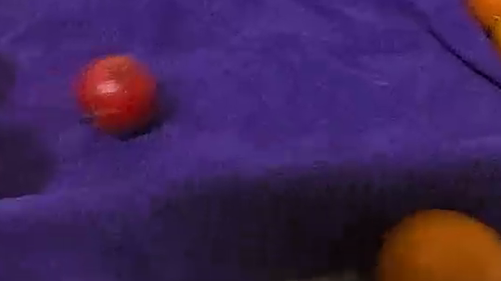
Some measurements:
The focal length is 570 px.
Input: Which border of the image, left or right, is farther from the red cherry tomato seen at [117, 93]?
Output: Right.
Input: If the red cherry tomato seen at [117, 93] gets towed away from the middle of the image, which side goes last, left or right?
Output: Right.
